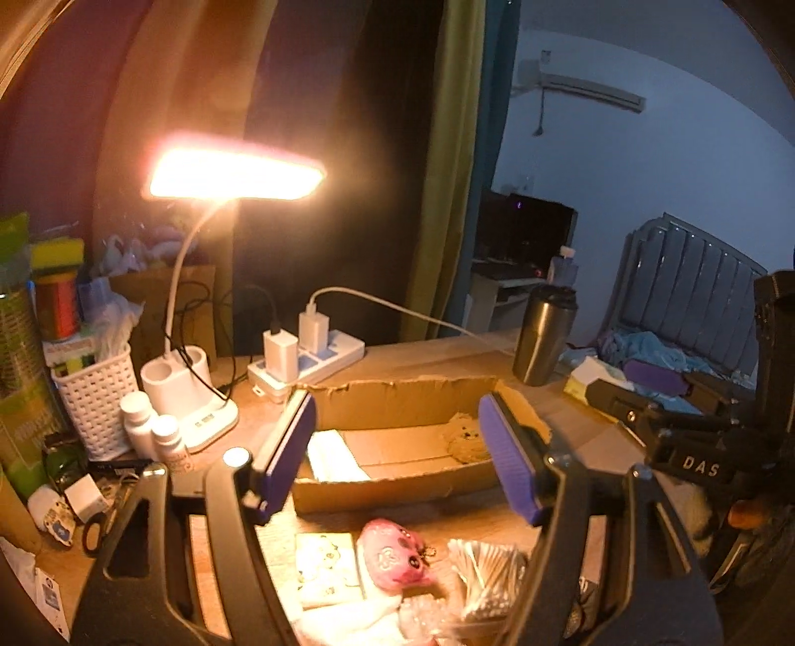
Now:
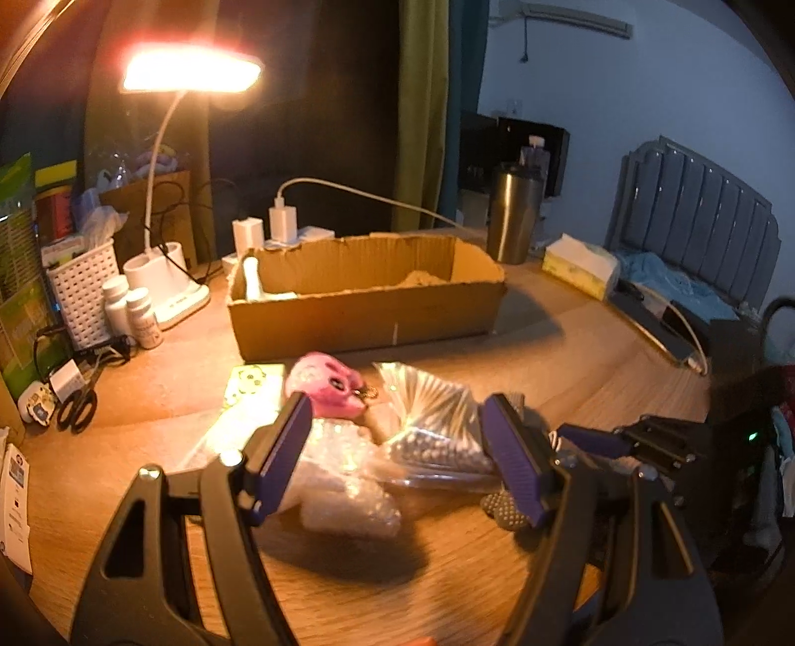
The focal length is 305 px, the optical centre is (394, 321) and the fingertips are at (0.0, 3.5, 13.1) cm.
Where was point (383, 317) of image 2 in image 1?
[443, 485]
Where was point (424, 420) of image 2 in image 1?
[492, 591]
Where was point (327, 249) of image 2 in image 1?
[375, 391]
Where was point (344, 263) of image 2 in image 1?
[391, 403]
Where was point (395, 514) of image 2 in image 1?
out of view
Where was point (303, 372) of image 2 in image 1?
[384, 555]
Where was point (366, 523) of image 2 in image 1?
out of view
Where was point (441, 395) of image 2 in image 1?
[499, 562]
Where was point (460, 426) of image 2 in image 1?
[514, 586]
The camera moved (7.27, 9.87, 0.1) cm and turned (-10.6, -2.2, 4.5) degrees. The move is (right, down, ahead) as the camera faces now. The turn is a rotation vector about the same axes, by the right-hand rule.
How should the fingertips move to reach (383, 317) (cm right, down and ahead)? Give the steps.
Match in image 1: (443, 485)
Lens distortion: too large to triangulate
Depth ≈ 26.3 cm
Right of the camera = (x - centre x) * depth / focal length = (383 - 394) * 26.3 / 305 = -0.9 cm
Down from the camera = (y - centre y) * depth / focal length = (317 - 321) * 26.3 / 305 = -0.3 cm
From the fingertips = (right, down, depth) - fingertips = (-0.9, -0.3, 26.3) - (0.0, 3.5, 13.1) = (-0.9, -3.8, 13.2) cm
Between the fingers? no
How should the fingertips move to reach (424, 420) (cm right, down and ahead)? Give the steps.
Match in image 1: (492, 591)
Lens distortion: too large to triangulate
Depth ≈ 17.4 cm
Right of the camera ≈ 1.8 cm
Down from the camera ≈ 5.9 cm
From the fingertips = (right, down, depth) - fingertips = (1.8, 5.9, 17.4) - (0.0, 3.5, 13.1) = (1.8, 2.4, 4.3) cm
Between the fingers? no
